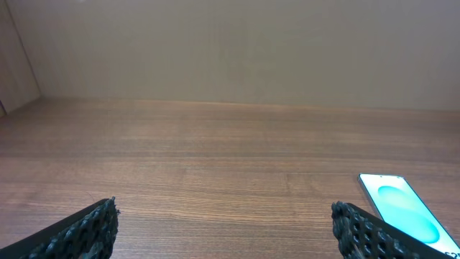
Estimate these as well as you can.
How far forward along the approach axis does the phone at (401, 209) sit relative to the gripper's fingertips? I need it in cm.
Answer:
approximately 16.3 centimeters
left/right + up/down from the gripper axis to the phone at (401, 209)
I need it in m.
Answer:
right: 0.232 meters / down: 0.162 meters
